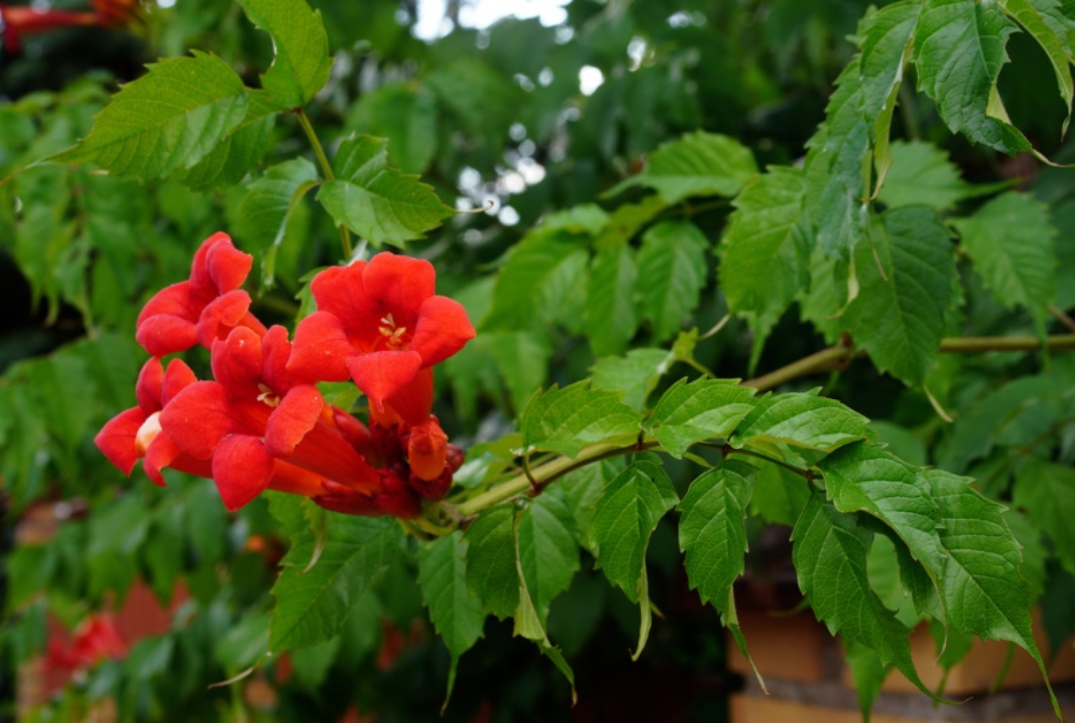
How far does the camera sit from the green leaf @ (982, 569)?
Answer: It's about 530 mm away.
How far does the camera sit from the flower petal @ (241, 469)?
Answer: It's about 553 mm away.
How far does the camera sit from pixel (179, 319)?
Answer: It's about 620 mm away.
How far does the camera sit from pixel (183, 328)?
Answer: It's about 615 mm away.
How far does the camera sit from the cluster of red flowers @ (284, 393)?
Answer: It's about 576 mm away.
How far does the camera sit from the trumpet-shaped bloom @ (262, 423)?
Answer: It's about 592 mm away.
